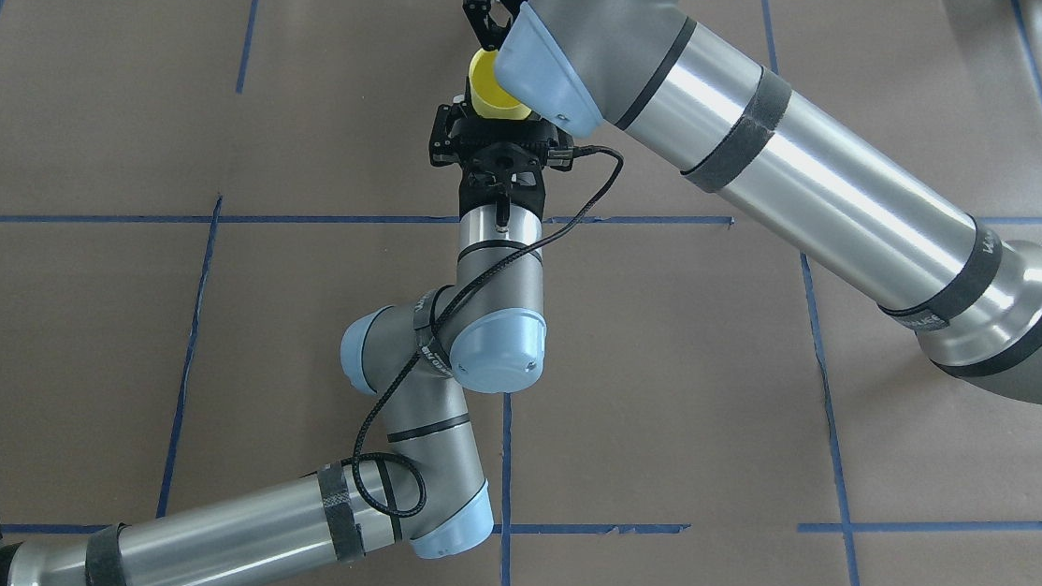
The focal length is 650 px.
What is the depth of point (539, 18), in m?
0.369
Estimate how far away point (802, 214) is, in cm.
39.1
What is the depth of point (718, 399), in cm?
81.6
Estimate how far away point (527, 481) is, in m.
0.774
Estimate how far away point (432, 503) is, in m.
0.549
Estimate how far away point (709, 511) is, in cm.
76.4
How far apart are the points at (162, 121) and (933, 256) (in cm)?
97.4
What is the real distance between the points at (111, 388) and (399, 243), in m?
0.399
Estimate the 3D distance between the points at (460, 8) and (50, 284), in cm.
69.8
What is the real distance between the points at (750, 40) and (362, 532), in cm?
90.1
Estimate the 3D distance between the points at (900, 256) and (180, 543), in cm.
53.8
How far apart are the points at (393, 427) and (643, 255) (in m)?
0.455
